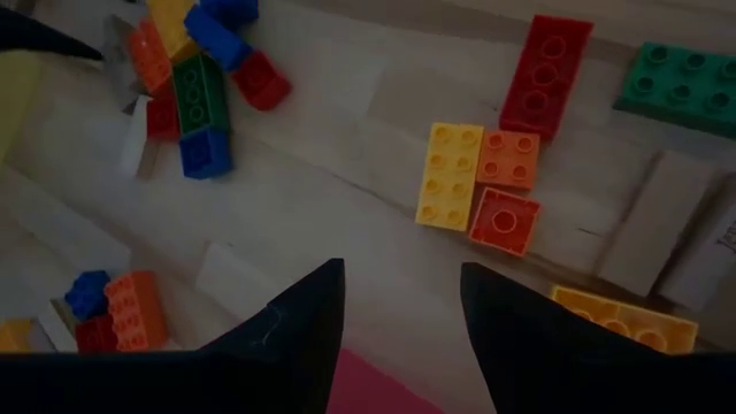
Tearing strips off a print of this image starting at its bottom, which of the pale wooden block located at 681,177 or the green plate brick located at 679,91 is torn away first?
the pale wooden block
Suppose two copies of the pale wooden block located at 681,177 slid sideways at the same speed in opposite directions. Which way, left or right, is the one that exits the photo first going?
right
